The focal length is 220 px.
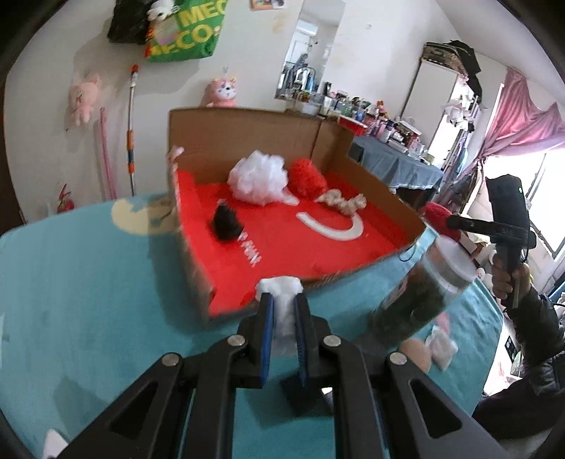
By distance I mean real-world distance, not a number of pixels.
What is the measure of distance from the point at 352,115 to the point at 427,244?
4.010 feet

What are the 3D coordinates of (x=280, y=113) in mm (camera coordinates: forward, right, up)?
(327, -4, 227)

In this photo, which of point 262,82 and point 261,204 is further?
point 262,82

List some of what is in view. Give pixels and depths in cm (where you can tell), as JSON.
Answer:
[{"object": "teal rug", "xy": [88, 275]}, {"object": "open cardboard box", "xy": [198, 279], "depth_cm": 15.0}, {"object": "white mesh puff", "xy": [258, 177]}, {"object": "red knitted ball", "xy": [307, 175], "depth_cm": 37.8}, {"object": "black tuft", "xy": [226, 222], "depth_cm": 25.5}, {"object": "white scrap", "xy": [441, 348], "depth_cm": 20.8}]

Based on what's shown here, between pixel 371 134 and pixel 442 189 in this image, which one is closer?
pixel 371 134

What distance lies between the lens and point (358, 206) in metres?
0.372

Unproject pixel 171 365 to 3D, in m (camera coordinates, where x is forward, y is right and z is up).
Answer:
(0.060, -0.039, -0.042)

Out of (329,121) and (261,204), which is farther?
(329,121)

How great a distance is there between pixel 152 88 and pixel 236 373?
1226 mm

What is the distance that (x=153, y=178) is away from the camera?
1068 millimetres

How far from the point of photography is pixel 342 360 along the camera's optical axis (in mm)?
66

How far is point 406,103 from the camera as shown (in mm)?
1477

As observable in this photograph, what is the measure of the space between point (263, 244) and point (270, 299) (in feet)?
0.562

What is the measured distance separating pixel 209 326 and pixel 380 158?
99.1 centimetres

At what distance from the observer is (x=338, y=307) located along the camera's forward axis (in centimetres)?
23.9

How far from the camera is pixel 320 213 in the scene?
0.371 meters

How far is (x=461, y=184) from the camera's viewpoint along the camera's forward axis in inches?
63.39

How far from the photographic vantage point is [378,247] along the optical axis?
1.120 ft
